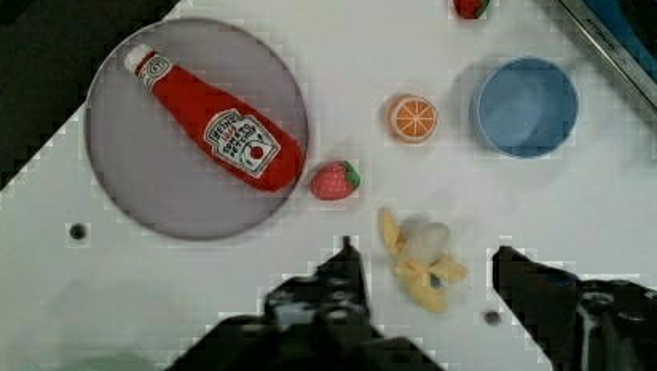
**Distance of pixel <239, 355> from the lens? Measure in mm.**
~92 mm

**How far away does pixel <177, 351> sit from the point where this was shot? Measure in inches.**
~23 in

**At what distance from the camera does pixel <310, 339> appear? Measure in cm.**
~10 cm

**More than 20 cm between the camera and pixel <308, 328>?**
no

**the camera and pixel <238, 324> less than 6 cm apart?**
no

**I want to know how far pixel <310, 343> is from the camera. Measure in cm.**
~10 cm

